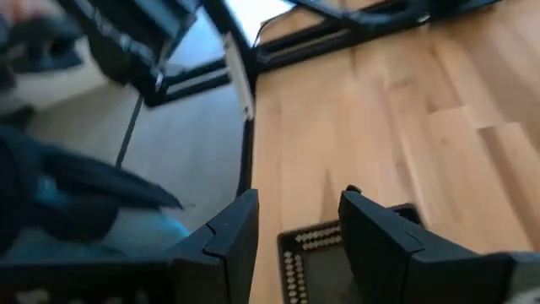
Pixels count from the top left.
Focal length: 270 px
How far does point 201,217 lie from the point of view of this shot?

Close to 1393 mm.

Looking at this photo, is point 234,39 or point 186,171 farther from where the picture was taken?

Point 186,171, it's more distant.

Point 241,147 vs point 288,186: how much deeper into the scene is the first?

Depth difference is 92 mm.

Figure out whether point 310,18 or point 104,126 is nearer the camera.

Should be point 310,18.

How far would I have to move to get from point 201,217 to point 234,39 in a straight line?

Just about 1082 mm.

